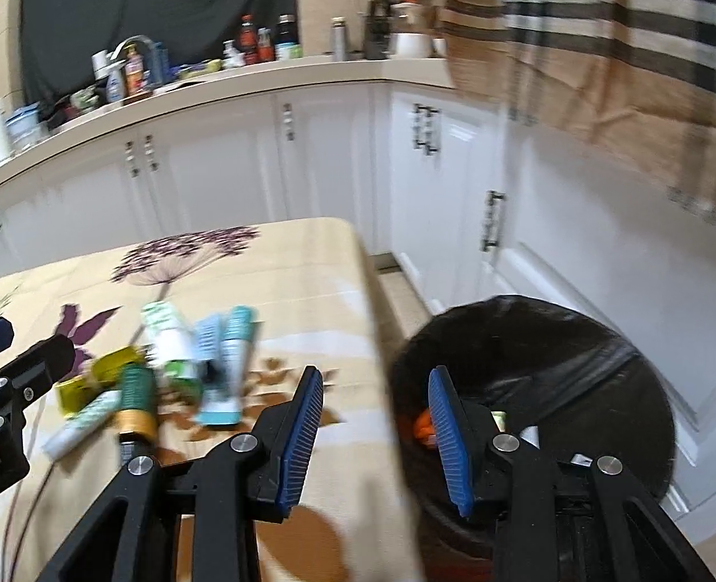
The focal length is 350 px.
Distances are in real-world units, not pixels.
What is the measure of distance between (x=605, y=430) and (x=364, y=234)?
3.521 ft

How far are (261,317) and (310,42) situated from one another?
1.50 metres

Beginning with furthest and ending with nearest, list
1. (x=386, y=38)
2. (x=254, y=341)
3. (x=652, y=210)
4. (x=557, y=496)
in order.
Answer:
(x=386, y=38) > (x=652, y=210) > (x=254, y=341) > (x=557, y=496)

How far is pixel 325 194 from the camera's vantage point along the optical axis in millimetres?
1135

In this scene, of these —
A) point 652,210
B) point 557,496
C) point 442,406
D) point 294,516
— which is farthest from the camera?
point 652,210

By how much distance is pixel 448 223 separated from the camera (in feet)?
2.61

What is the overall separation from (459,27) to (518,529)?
55.5 centimetres

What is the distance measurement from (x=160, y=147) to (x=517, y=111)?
980mm

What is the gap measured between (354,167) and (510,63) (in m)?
0.77

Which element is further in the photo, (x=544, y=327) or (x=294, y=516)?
(x=544, y=327)

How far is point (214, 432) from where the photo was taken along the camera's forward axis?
0.17 m

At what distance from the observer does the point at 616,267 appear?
34.2 centimetres

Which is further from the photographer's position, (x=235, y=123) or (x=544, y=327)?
(x=235, y=123)

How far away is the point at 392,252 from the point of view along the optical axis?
1315mm

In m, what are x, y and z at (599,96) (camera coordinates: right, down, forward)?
(0.229, -0.188, 0.240)

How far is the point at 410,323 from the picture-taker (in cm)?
108.9

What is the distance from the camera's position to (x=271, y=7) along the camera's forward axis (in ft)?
3.78

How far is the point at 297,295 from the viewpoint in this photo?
264mm

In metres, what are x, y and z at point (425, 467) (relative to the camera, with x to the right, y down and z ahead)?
(0.053, 0.141, 0.253)

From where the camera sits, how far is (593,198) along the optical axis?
1.172ft

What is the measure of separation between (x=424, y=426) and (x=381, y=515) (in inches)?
6.69

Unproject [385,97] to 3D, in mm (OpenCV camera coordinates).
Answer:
(80, -601, 975)

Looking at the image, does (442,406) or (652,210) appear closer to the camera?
(442,406)
